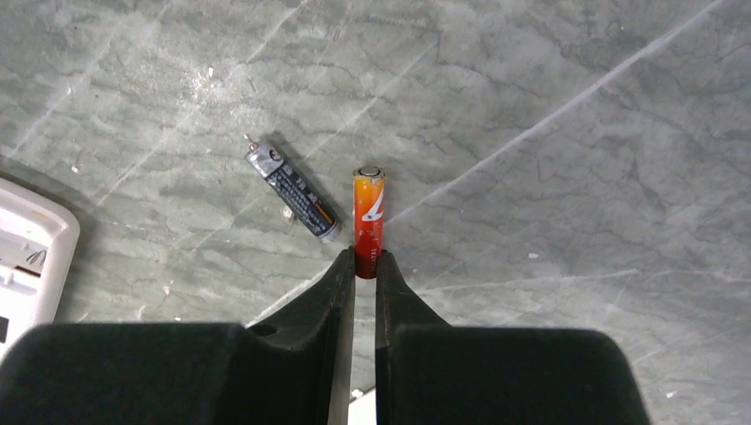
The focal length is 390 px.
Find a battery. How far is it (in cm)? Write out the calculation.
Pixel: (293, 188)
Edges: (246, 136), (336, 238)
Size in pixels = √((336 - 246)² + (238 - 136)²) = 136 px
Real size ≈ 4.7 cm
Depth = focal length × real size / size in pixels = 390 × 4.7 / 136 = 13.5 cm
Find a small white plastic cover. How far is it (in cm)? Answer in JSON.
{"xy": [40, 230], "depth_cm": 12.9}
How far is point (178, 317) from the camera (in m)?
0.171
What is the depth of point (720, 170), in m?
0.137
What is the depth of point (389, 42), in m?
0.114
